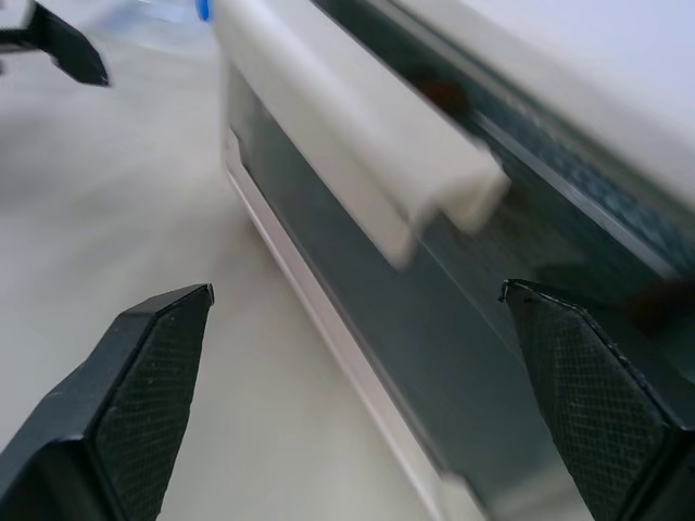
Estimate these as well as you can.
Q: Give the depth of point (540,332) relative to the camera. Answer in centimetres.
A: Estimated at 8.6 centimetres.
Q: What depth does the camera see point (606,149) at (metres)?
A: Depth: 0.084 metres.
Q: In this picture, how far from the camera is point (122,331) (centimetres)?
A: I'd say 7.1 centimetres.
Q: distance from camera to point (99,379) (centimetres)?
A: The camera is 6.1 centimetres from point (99,379).
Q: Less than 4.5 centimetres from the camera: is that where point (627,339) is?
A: No.
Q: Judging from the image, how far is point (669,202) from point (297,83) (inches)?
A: Close to 3.7 inches.
